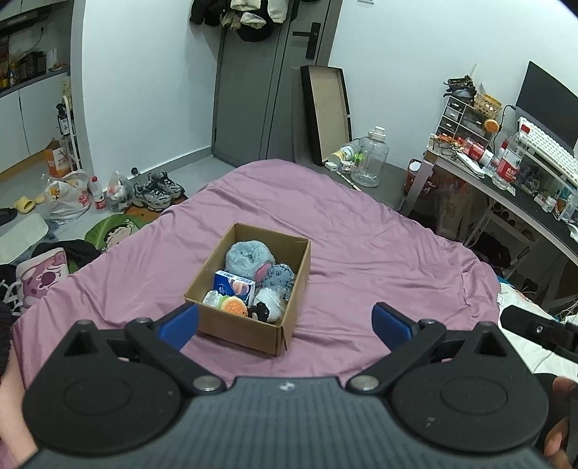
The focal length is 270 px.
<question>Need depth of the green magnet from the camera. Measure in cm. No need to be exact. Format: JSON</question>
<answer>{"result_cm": null}</answer>
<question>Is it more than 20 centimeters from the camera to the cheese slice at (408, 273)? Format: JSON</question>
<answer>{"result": null}</answer>
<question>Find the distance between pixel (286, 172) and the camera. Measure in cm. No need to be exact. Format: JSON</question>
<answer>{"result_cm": 83}</answer>
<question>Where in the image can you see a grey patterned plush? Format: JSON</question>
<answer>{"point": [280, 276]}</answer>
